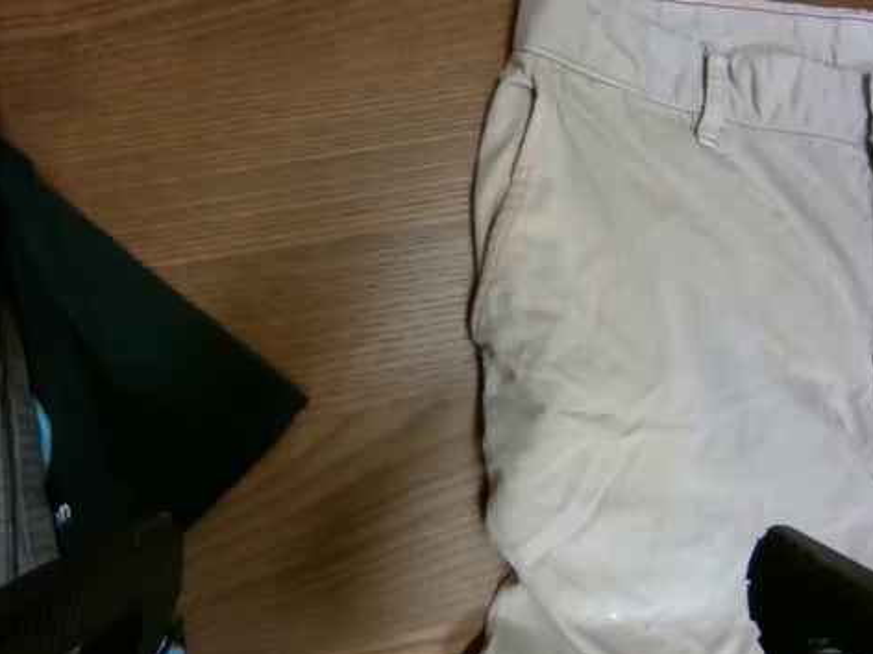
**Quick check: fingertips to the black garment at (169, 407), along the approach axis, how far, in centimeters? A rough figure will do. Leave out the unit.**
18

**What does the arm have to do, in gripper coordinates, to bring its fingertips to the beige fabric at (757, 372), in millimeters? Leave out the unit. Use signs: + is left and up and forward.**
-164, -98, 227

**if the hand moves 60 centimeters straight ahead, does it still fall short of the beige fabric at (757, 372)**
No.

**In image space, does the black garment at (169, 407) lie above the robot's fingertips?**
Yes.

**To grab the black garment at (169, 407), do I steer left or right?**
left

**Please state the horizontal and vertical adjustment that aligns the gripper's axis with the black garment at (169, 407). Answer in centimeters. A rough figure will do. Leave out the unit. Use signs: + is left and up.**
15, -9

